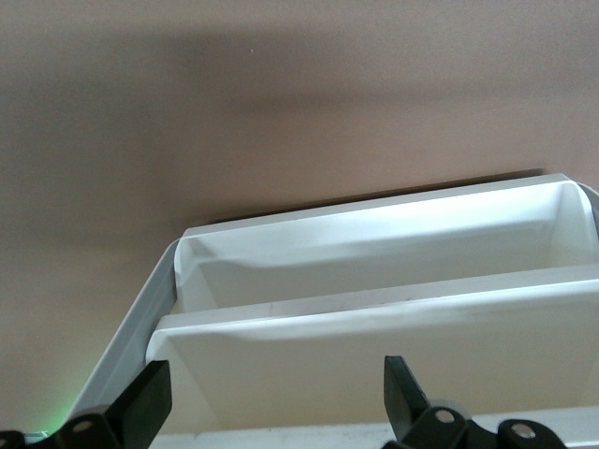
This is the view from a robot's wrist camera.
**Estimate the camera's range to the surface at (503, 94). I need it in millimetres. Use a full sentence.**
From where the picture was taken, the surface at (503, 94) is about 210 mm away.

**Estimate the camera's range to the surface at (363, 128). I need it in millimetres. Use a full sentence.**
From where the picture was taken, the surface at (363, 128) is about 224 mm away.

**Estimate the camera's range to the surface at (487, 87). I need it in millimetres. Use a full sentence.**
From where the picture was taken, the surface at (487, 87) is about 209 mm away.

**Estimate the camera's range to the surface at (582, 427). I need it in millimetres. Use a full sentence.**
From where the picture was taken, the surface at (582, 427) is about 138 mm away.

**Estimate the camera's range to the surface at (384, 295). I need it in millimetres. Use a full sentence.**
From where the picture was taken, the surface at (384, 295) is about 185 mm away.

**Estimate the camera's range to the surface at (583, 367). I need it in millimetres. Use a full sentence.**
From where the picture was taken, the surface at (583, 367) is about 188 mm away.

